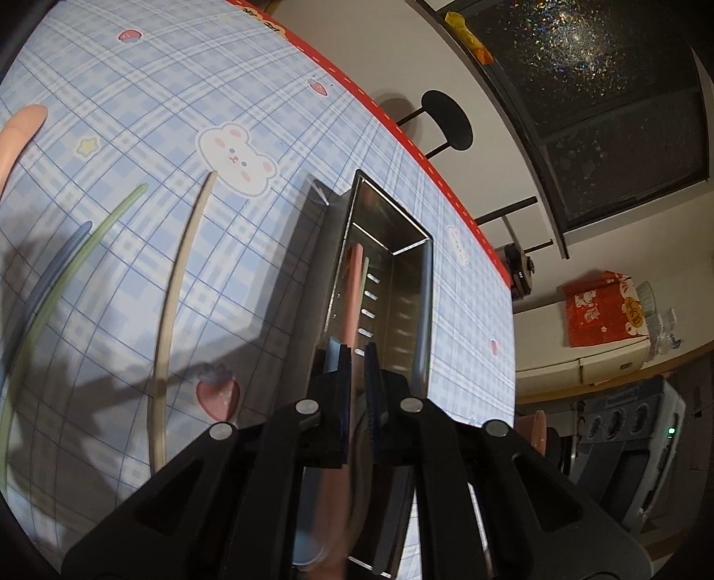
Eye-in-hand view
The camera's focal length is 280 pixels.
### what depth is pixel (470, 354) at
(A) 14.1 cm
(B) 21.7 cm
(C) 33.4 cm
(C)

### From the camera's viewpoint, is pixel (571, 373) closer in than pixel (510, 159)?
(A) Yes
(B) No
(B)

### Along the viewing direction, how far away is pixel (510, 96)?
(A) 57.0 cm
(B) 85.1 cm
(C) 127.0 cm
(B)

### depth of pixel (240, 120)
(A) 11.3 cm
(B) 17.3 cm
(B)

